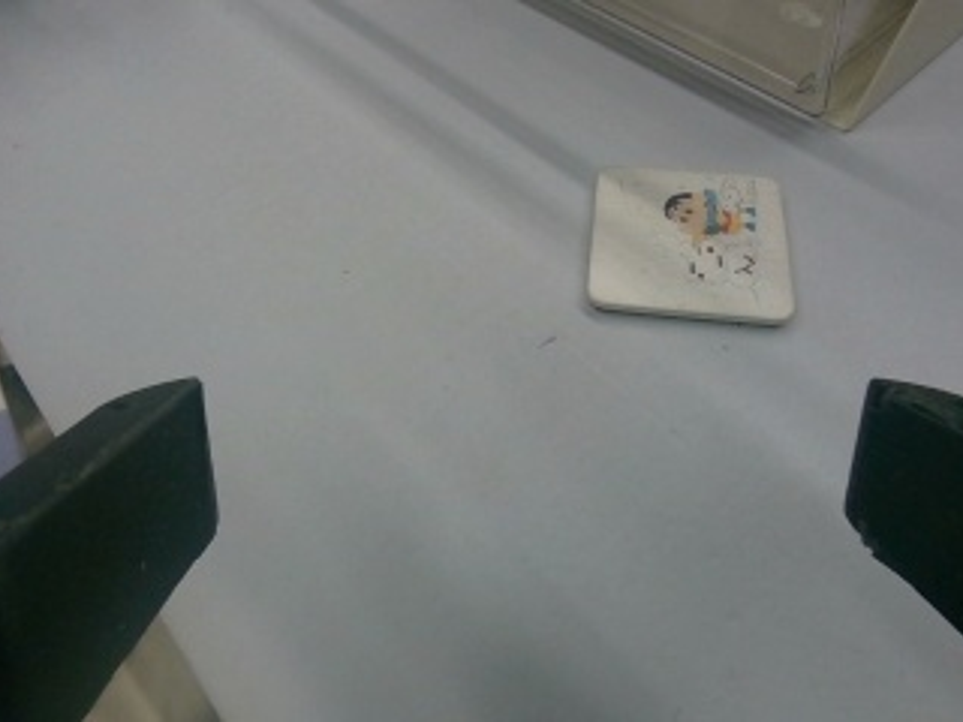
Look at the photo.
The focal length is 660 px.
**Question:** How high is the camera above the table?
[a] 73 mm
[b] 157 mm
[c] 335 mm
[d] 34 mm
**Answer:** b

